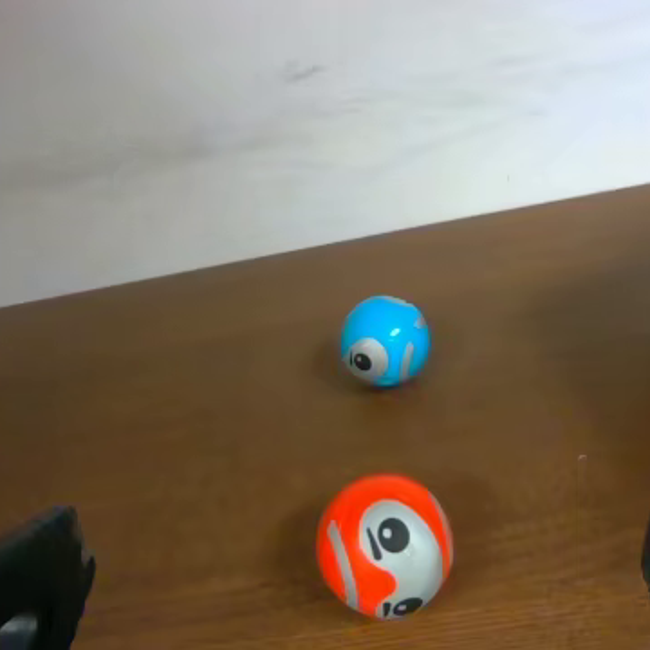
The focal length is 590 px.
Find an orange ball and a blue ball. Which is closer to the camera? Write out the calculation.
Orange ball: at (383, 549), depth ~ 22.4 cm
Blue ball: at (383, 333), depth ~ 36.6 cm
Compare the depths: 22.4 < 36.6
Closer to the camera: orange ball
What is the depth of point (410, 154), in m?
0.584
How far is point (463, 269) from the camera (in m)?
0.517
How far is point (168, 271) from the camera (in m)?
0.634
